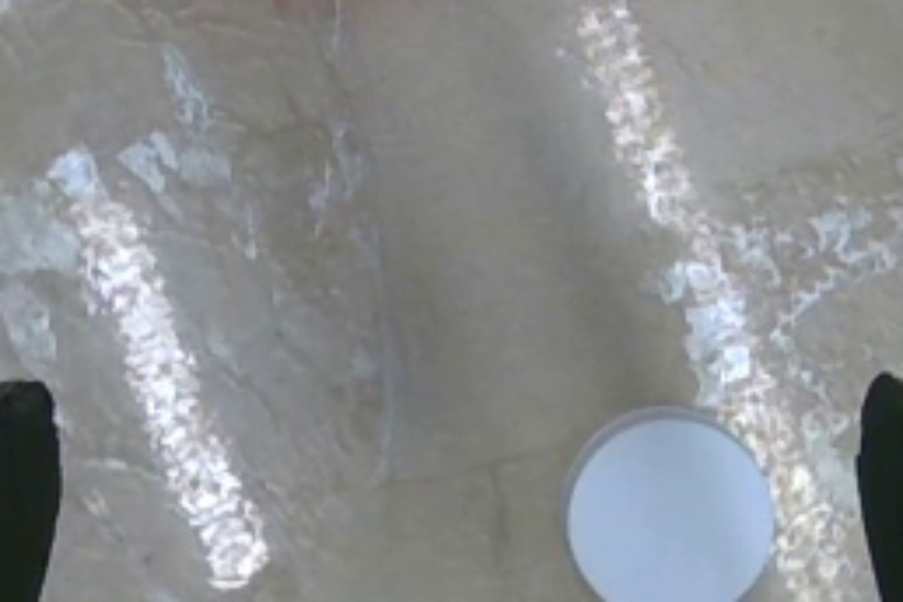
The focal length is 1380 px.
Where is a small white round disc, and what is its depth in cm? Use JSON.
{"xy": [670, 505], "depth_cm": 25.6}
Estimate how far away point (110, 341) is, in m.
0.268
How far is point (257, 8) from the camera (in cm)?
26.6
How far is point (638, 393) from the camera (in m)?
0.267
